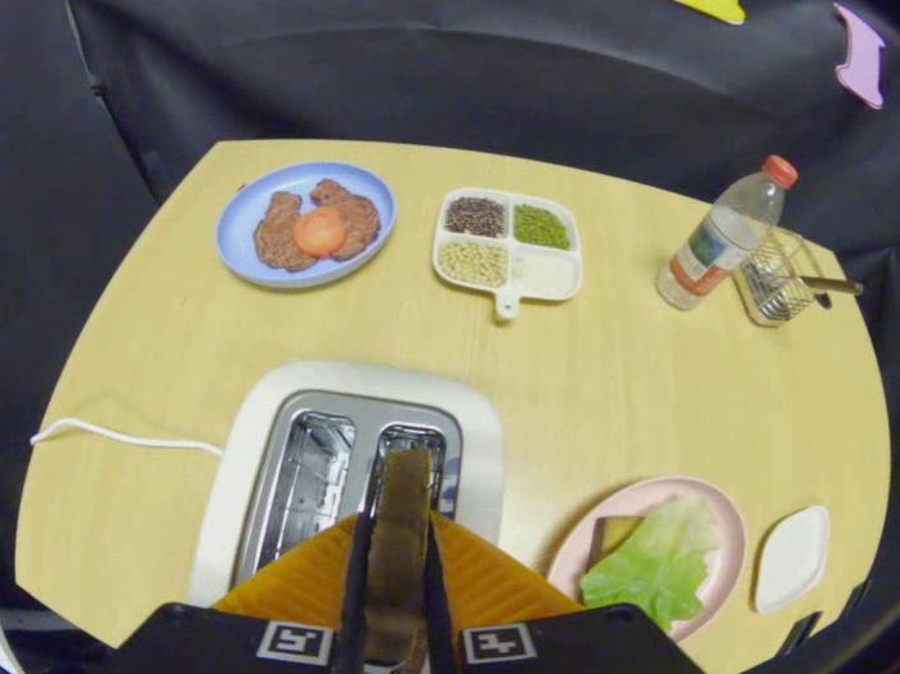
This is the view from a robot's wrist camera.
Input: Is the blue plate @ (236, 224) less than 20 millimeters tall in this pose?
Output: no
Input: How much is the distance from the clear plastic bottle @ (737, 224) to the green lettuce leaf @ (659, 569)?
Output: Roughly 351 millimeters in a straight line.
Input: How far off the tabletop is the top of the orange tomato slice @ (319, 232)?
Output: It reaches 35 millimeters.
